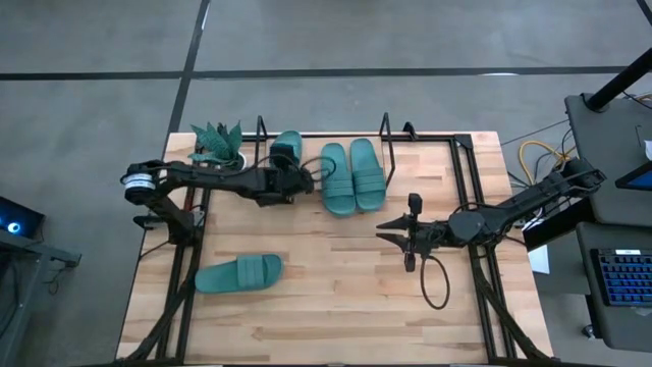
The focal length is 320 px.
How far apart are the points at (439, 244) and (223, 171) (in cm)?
52.6
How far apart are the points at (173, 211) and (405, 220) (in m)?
0.584
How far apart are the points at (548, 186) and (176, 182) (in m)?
0.797
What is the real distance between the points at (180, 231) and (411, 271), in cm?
62.0
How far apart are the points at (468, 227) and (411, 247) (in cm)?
14.7
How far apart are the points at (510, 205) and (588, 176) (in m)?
0.174
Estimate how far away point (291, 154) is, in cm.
89.9
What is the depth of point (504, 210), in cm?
73.9
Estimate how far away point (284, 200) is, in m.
0.964
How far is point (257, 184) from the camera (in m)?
0.767
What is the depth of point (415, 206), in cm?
74.2
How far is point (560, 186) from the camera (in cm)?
69.2
